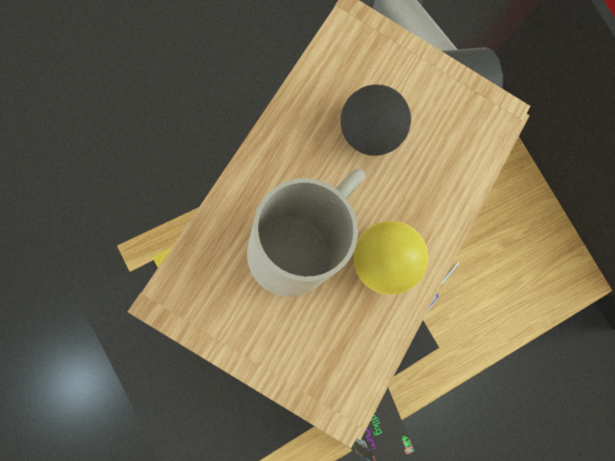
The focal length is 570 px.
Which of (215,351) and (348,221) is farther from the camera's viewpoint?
(215,351)

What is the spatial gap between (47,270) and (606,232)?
161.2 cm

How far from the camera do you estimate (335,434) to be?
433mm

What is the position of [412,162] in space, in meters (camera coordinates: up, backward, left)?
(0.059, -0.490, -0.090)

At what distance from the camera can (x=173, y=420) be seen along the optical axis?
99.2 cm

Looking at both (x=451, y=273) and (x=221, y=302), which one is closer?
(x=221, y=302)

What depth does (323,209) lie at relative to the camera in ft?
1.358

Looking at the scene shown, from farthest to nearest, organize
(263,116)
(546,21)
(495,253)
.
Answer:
(495,253), (546,21), (263,116)

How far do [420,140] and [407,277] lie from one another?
14.0cm

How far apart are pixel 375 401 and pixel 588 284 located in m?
0.883

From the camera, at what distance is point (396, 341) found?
455 mm

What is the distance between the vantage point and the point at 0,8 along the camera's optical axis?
6.634ft

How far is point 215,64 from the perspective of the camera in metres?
2.094

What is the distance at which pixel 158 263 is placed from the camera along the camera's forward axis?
101.5 cm

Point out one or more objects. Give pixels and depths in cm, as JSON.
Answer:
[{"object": "ball", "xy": [390, 257], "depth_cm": 41.1}, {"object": "mug", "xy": [303, 234], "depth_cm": 45.9}]

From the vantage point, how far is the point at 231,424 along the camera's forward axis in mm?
1004

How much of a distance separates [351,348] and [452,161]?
184 mm

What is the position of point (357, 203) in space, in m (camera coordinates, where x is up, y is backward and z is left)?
(0.023, -0.475, -0.041)
